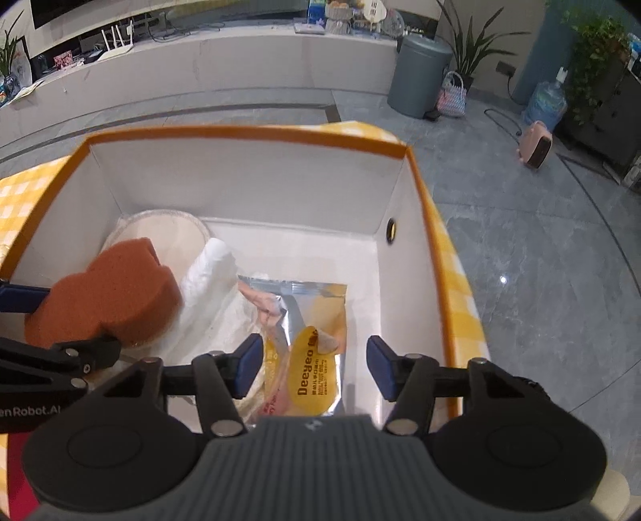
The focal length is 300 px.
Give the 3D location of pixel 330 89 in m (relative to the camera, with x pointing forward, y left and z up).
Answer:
(1.325, -0.063, 0.921)

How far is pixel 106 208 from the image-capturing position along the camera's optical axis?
0.248 metres

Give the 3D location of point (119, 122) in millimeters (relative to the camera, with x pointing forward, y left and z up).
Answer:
(1083, 963, 717)

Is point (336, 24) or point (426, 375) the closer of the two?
point (426, 375)

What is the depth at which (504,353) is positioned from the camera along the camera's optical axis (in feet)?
2.189

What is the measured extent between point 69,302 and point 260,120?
117.0 cm

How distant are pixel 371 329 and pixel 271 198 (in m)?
0.142

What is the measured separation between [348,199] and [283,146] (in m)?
0.075

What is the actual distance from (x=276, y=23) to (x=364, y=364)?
166.5 centimetres

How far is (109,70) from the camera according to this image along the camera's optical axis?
96.5 cm

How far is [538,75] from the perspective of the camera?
1319 mm

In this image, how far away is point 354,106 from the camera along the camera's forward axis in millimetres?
1244

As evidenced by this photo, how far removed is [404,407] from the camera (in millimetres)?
64

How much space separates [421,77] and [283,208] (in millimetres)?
1244

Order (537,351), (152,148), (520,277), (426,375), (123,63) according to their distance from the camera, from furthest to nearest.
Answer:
(123,63) → (520,277) → (537,351) → (152,148) → (426,375)

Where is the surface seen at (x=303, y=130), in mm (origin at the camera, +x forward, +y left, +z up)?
(198, 10, 100)

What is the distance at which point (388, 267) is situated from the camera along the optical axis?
24.7 cm

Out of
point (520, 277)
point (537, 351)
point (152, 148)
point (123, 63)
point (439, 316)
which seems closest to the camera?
point (439, 316)

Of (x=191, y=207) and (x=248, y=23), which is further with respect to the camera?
(x=248, y=23)

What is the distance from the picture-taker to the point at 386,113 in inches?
49.21

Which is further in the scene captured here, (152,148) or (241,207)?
(241,207)

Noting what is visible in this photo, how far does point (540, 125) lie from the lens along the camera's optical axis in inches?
41.81

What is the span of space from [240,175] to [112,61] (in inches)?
59.61
